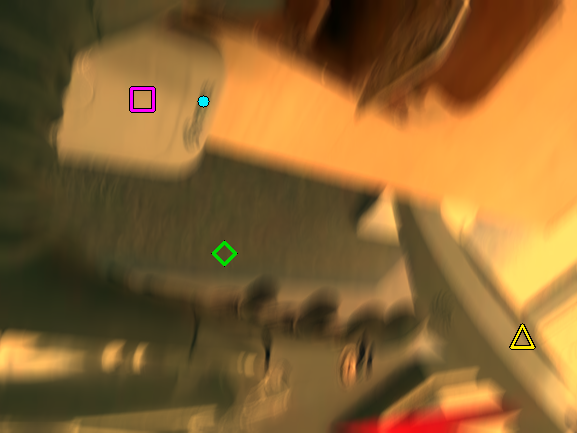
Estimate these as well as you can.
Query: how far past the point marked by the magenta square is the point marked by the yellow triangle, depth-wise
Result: 37.7 inches, approximately.
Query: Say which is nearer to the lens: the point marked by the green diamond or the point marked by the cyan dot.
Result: It looks like the point marked by the cyan dot is nearer.
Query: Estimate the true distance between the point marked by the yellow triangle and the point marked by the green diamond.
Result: It's about 42.1 inches.
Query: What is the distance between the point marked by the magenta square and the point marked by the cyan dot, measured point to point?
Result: It's about 1.2 inches.
